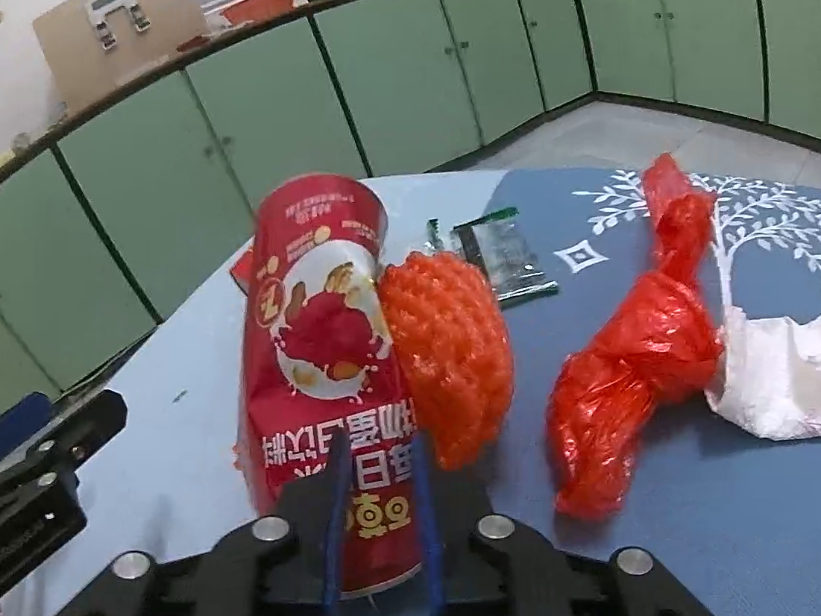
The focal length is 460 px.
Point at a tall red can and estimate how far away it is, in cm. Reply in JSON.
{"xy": [318, 358], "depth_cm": 12.9}
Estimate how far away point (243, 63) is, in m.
1.188
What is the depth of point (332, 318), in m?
0.129
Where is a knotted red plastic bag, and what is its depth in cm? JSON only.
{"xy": [658, 351], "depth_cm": 14.2}
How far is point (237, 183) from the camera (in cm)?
135.5
